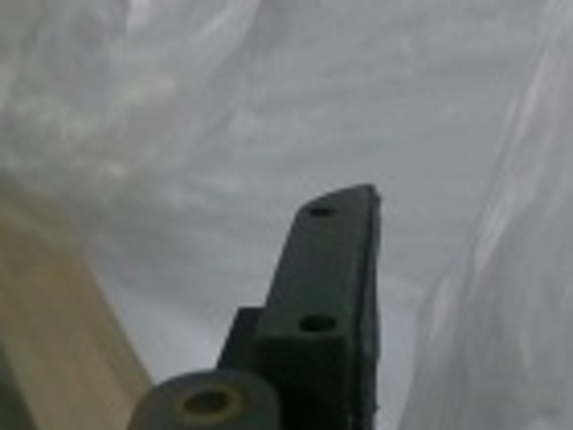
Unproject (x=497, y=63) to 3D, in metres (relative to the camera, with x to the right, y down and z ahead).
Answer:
(0.066, -0.047, 0.272)

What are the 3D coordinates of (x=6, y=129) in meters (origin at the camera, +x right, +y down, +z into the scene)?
(-0.070, -0.022, 0.239)

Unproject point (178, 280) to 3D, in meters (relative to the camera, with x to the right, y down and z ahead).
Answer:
(-0.027, 0.017, 0.236)

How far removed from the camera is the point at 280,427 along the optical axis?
6.6 cm

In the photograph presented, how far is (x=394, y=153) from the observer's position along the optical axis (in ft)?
0.834

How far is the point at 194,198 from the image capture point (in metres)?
0.253

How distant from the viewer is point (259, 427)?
2.59 inches

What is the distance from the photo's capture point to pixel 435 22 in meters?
0.293

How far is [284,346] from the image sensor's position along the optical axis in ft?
0.242

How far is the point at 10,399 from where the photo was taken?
0.337m

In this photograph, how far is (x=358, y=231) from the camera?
0.313 feet

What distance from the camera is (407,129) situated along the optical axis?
26.1 centimetres
